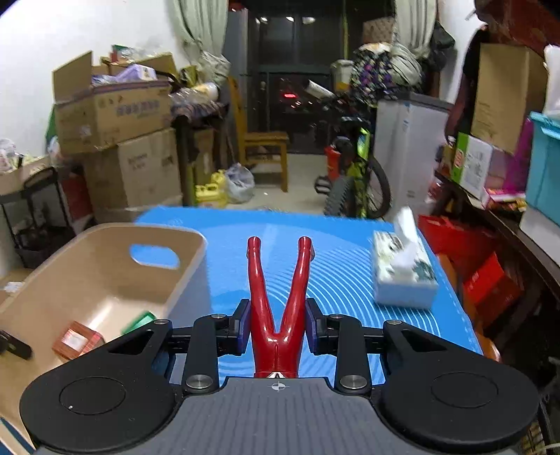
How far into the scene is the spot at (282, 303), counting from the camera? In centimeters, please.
~36.6 centimeters.
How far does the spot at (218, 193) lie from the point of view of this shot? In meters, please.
~1.518 meters.
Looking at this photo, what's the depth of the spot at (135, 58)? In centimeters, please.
~115.3 centimeters.
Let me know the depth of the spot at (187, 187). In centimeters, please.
~131.1 centimeters.
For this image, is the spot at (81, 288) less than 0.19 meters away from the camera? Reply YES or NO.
NO.
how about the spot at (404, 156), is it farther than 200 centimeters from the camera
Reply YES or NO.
NO.
